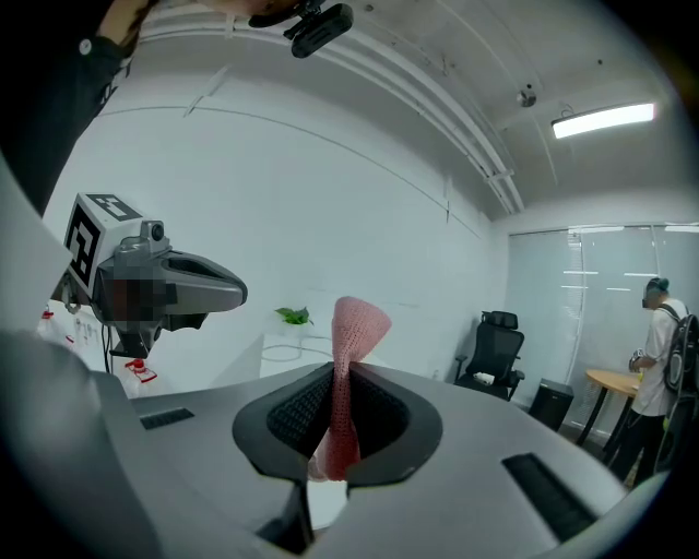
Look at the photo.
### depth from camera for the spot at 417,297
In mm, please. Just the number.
1439

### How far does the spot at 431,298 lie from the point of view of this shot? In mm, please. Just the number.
1531

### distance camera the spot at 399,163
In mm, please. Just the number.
1297

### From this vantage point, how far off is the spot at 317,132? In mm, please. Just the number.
953

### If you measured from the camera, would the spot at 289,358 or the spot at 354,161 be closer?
spot at 289,358

